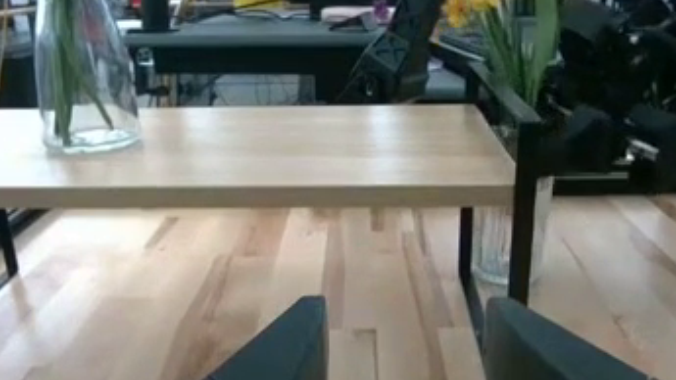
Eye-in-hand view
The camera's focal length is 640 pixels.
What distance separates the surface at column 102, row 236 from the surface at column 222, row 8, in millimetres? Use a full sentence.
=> The surface at column 102, row 236 and the surface at column 222, row 8 sit about 888 millimetres from each other.
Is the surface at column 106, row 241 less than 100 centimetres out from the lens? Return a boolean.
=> true
